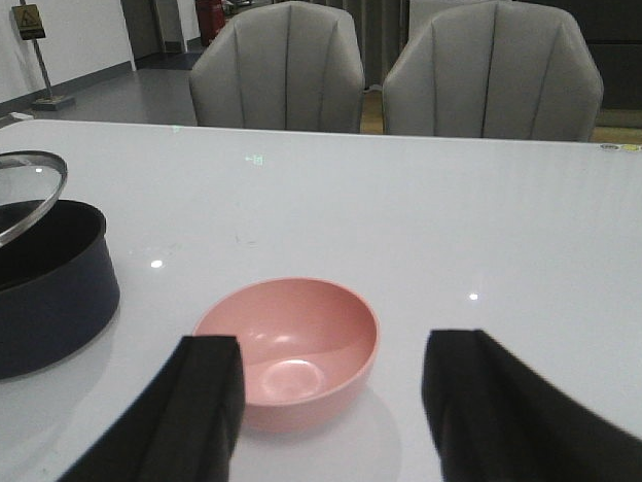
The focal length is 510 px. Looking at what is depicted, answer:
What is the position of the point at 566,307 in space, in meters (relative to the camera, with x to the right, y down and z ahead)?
(0.221, 0.060, 0.460)

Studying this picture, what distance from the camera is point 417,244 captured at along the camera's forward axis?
56.6cm

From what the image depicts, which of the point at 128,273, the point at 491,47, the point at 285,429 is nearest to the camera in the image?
the point at 285,429

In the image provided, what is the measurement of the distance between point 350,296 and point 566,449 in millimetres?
333

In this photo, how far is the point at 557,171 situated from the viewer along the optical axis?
712 millimetres

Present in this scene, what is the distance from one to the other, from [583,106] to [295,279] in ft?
2.931

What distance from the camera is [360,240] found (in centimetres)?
58.0

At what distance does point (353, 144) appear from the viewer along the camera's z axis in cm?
85.1

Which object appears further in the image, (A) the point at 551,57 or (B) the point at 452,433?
(A) the point at 551,57

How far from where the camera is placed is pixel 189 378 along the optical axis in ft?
0.326

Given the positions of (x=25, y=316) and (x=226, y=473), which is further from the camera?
(x=25, y=316)

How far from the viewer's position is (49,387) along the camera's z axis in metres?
0.407

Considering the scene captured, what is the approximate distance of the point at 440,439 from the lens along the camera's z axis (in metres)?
0.101

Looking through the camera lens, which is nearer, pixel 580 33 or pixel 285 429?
pixel 285 429

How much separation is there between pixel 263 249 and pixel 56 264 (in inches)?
8.62

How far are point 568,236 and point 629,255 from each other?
6.2cm

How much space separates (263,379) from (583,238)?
385 mm

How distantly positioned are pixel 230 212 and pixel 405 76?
681 millimetres

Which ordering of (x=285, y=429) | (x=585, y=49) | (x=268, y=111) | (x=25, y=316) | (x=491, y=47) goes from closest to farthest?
(x=285, y=429)
(x=25, y=316)
(x=585, y=49)
(x=491, y=47)
(x=268, y=111)

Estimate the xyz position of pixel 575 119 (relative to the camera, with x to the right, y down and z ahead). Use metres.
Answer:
(0.534, -0.254, 1.067)

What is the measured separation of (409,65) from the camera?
3.816 ft

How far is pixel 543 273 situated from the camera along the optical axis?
50.7 centimetres

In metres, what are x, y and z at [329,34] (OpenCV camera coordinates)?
(0.022, -0.516, 1.264)
